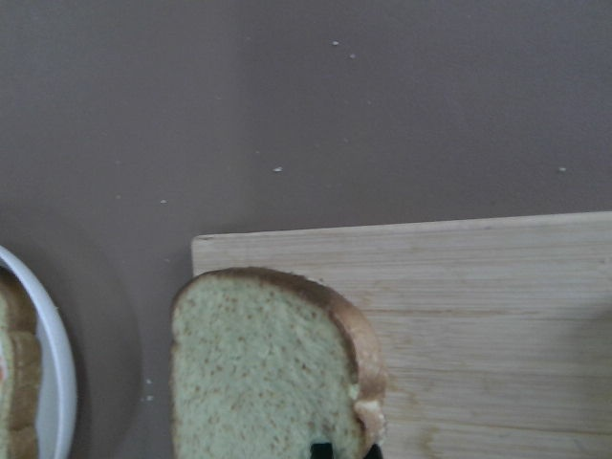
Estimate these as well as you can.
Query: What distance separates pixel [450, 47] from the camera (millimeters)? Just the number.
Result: 210
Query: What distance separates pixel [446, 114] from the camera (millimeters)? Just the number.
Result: 210
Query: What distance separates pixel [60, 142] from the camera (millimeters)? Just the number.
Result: 281
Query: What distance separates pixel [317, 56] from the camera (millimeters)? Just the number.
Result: 230
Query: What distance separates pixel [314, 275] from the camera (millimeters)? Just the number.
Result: 212
